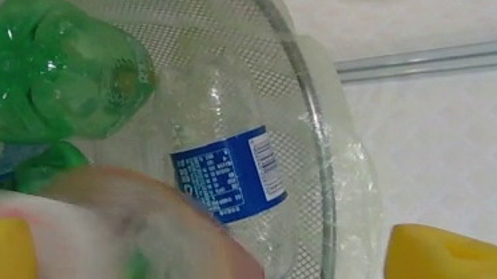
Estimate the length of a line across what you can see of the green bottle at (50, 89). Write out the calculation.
Actual size ≈ 5.7 cm
Endpoints: (22, 144), (89, 16)
Size in pixels = √((89 − 22)² + (144 − 16)²) = 144 px
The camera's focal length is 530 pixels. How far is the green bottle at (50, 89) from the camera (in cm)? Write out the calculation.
Depth = focal length × actual size / size in pixels = 530 × 5.7 / 144 = 21.0 cm
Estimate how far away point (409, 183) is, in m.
0.799
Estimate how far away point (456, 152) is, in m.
0.771
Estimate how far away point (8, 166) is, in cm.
22.7
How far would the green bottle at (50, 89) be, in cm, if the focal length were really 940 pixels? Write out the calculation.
Depth = focal length × actual size / size in pixels = 940 × 5.7 / 144 = 37.2 cm
